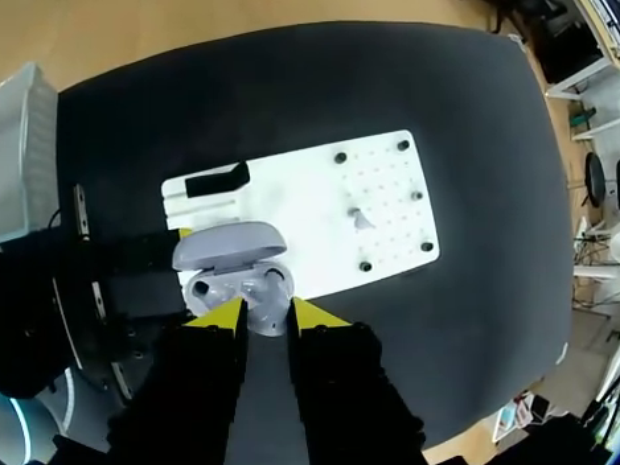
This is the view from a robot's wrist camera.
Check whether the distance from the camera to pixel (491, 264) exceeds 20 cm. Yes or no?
yes
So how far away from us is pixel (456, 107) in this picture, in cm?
32.3 cm
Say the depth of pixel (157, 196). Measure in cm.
28.0 cm
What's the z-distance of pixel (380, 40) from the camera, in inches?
12.1 in
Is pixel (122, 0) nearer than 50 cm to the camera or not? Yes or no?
no
